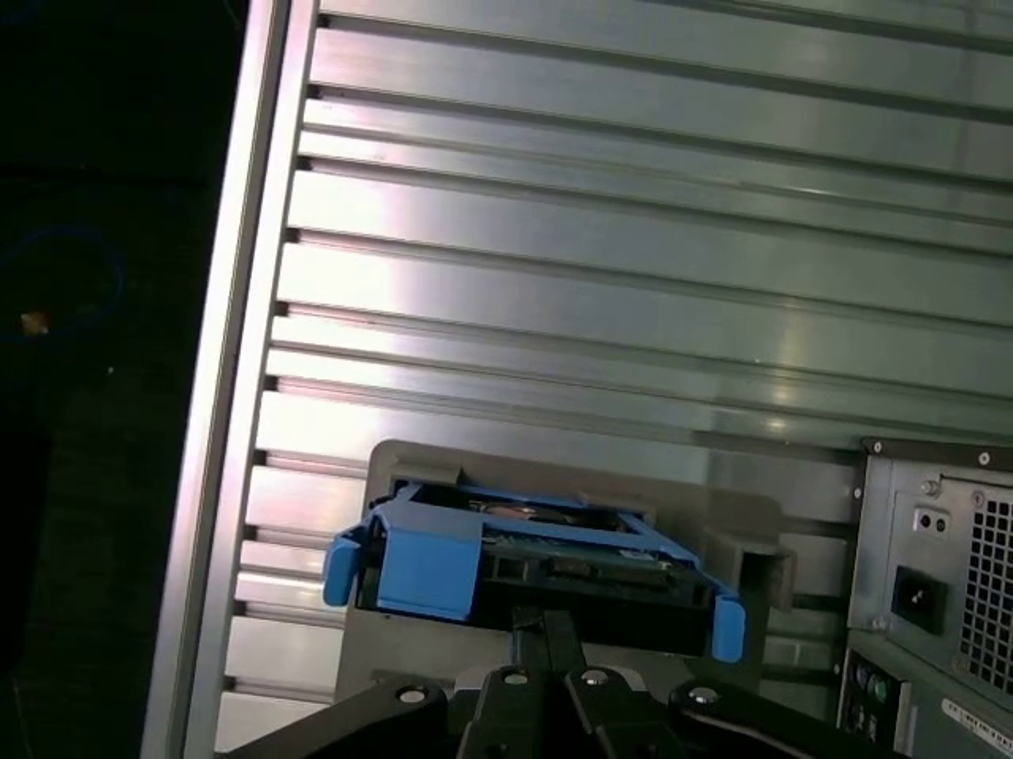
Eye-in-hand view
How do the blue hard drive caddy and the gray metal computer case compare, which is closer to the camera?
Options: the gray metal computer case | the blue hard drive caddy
the blue hard drive caddy
